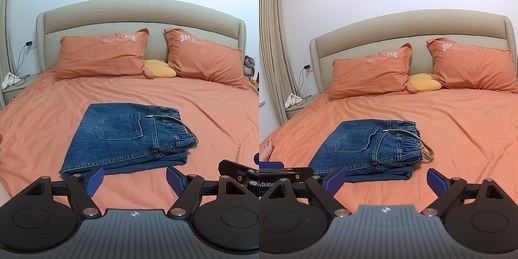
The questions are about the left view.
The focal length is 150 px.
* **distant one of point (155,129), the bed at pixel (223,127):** bed at pixel (223,127)
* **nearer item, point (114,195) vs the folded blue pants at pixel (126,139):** point (114,195)
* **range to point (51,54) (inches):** 42.8
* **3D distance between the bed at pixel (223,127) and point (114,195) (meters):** 0.497
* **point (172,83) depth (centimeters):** 84.3
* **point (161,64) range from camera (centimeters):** 94.4
